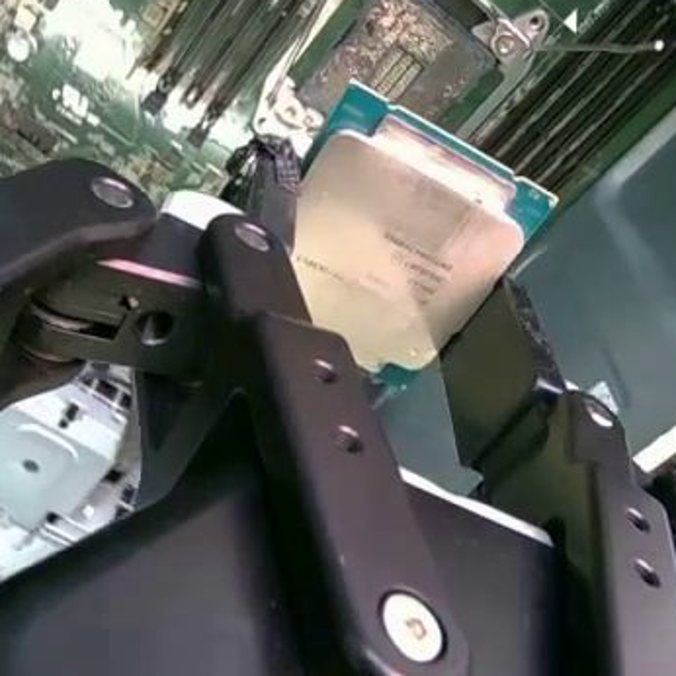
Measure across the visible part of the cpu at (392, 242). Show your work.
Physical span ≈ 4.3 cm
Edges: (299, 187), (484, 296)
Span in pixels = √((484 − 299)² + (296 − 187)²) = 215 px
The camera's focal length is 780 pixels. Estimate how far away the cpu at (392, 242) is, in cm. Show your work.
Distance = focal length × physical span / span in pixels = 780 × 4.3 / 215 = 15.6 cm
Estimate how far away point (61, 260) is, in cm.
9.5
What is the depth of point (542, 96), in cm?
29.6
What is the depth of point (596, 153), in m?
0.307
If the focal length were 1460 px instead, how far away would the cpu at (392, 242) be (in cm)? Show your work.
Distance = focal length × physical span / span in pixels = 1460 × 4.3 / 215 = 29.2 cm
